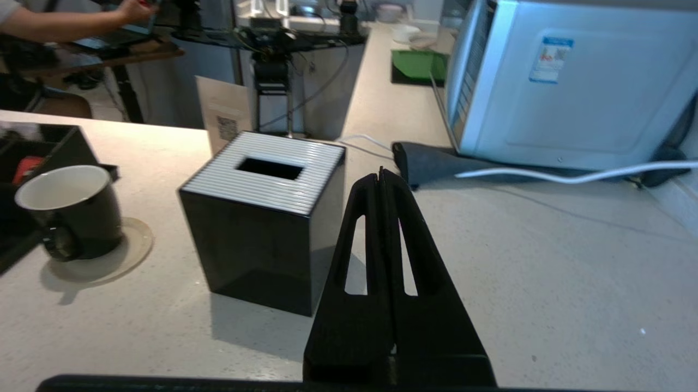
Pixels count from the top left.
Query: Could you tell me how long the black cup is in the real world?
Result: 117 mm.
